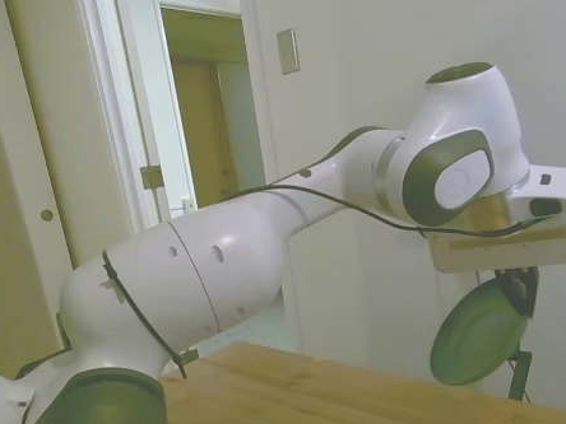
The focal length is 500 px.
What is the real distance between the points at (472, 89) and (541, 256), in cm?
22.5
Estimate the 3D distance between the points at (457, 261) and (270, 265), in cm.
31.5
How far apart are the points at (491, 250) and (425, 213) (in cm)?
17.2
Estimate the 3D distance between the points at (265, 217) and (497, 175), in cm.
25.5
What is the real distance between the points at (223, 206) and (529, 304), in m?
0.44
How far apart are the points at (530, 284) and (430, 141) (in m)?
0.27
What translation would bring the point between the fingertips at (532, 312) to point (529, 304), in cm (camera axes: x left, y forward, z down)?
1.2, -2.0, -1.1
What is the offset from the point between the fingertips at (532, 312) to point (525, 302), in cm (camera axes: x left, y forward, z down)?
1.7, -2.1, -1.5
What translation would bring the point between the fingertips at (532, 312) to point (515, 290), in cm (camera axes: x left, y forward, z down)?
3.3, -2.6, -3.0
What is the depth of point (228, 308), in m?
0.41
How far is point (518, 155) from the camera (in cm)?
52.8
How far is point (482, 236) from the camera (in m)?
0.61
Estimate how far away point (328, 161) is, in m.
0.57
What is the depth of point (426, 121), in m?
0.49
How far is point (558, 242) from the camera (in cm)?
57.4
